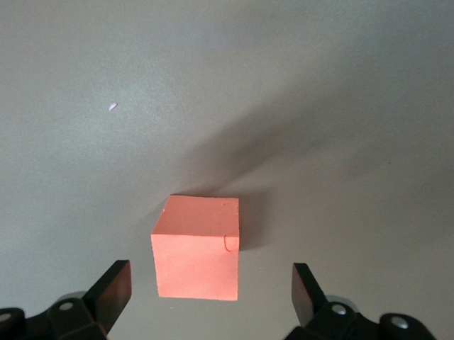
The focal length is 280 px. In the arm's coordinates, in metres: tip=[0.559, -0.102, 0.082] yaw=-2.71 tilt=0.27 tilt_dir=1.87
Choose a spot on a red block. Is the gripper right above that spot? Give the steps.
Red block: pixel (196, 231)
Where the gripper would land: (216, 245)
Offset right in the picture ≈ -0.014 m
Offset up in the picture ≈ 0.008 m
Picture right, in the arm's axes = (cos(yaw), sin(yaw)) = (cos(-2.71), sin(-2.71)) = (-0.908, -0.418)
Picture up, in the arm's axes = (-sin(yaw), cos(yaw)) = (0.418, -0.908)
Move = offset right × picture right + offset up × picture up = -0.014 × (-0.908, -0.418) + 0.008 × (0.418, -0.908) = (0.016, -0.001) m
Goal = tip + move = (0.559, -0.102) + (0.016, -0.001) = (0.575, -0.103) m
Length of the move = √(0.016² + (-0.001)²) = 0.016 m
Lined up (within 0.02 m)? 0.016 < 0.02, so yes
